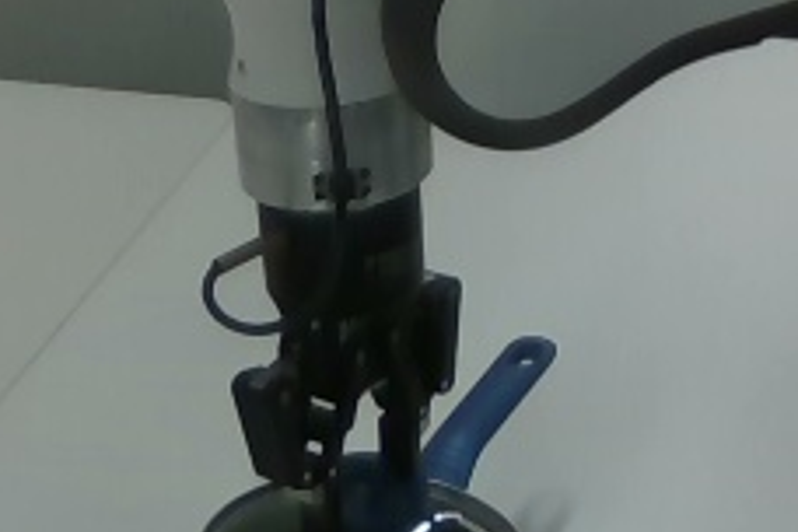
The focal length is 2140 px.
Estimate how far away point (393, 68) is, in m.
0.894
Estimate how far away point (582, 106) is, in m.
0.798
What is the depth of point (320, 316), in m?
0.956
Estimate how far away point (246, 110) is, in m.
0.914
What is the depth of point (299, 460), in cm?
98.2
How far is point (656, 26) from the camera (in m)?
0.778
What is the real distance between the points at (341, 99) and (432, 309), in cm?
15.9
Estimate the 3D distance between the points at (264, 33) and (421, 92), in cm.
10.0
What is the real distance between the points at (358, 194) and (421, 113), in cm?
4.4
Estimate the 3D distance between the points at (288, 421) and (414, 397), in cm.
9.3
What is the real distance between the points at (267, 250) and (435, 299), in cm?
10.8
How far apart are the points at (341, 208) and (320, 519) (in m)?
0.158
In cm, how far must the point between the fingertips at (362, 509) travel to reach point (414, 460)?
3.5
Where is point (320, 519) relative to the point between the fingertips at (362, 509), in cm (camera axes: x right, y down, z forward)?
-2.3, 0.6, -3.4
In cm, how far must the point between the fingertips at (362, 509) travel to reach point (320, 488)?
5.0
